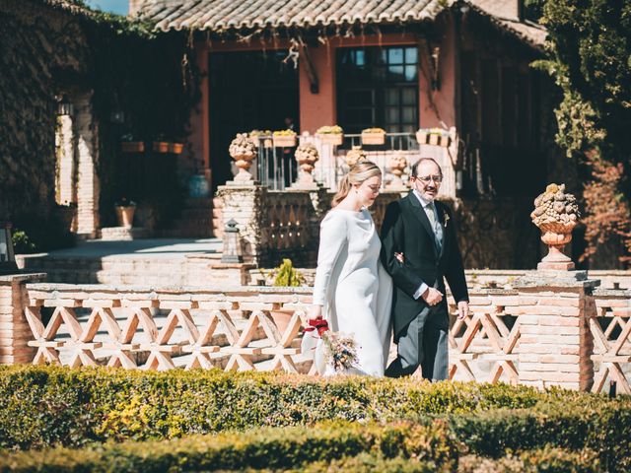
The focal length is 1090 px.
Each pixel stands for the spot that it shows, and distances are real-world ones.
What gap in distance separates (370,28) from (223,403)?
1563cm

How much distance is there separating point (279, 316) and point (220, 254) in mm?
3189

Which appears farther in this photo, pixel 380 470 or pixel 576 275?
pixel 576 275

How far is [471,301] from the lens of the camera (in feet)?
28.4

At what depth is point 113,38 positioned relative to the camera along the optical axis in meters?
21.9

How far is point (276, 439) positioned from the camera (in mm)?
5543

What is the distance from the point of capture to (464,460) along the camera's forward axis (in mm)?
5801

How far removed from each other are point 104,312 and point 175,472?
3.62 m

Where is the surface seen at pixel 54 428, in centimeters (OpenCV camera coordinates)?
(-176, 129, 737)

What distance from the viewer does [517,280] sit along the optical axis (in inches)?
312

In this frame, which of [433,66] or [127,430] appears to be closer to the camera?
[127,430]

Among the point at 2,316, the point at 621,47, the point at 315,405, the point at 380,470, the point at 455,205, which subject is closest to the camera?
the point at 380,470

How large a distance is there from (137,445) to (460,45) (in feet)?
59.1

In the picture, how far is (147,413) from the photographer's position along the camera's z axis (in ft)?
23.7

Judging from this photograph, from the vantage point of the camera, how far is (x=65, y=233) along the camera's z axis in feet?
63.0

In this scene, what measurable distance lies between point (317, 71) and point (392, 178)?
3202 mm

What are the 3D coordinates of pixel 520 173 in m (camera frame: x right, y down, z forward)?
(4.91, -1.50, 26.17)

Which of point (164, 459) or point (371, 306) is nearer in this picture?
point (164, 459)

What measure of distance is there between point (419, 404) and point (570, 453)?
97 centimetres

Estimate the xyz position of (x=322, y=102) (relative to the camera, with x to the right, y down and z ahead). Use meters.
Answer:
(0.15, -2.76, 22.52)

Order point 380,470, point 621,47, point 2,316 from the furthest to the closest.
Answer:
point 621,47 > point 2,316 > point 380,470

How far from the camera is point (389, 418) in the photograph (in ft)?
21.1

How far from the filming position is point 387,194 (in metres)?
18.8
